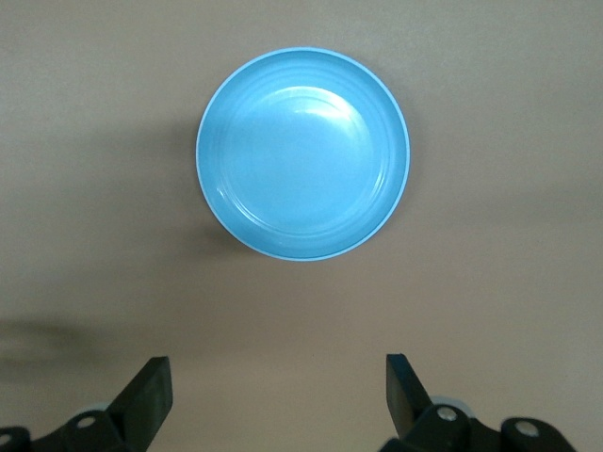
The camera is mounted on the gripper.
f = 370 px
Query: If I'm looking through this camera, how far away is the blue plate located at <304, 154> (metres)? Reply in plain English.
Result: In camera coordinates, the blue plate located at <304, 154> has a depth of 0.353 metres.
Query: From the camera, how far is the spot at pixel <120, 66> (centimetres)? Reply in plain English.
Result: The distance from the camera to the spot at pixel <120, 66> is 33.2 centimetres.
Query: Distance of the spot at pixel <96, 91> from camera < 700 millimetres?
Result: yes
